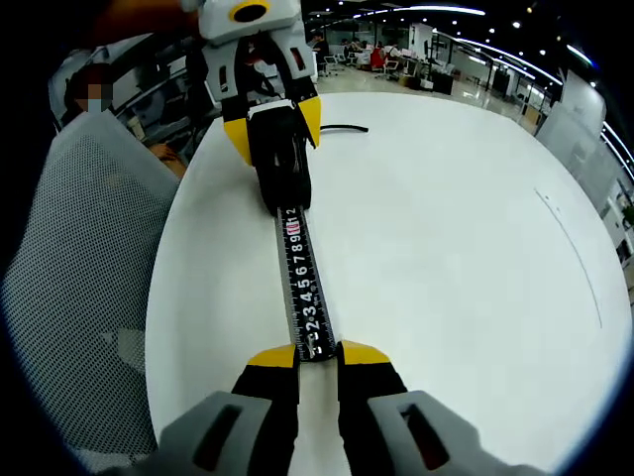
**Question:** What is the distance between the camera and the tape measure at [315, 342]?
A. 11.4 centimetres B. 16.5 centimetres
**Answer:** A

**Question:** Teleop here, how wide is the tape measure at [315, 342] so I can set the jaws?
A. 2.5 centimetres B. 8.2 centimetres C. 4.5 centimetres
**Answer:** A

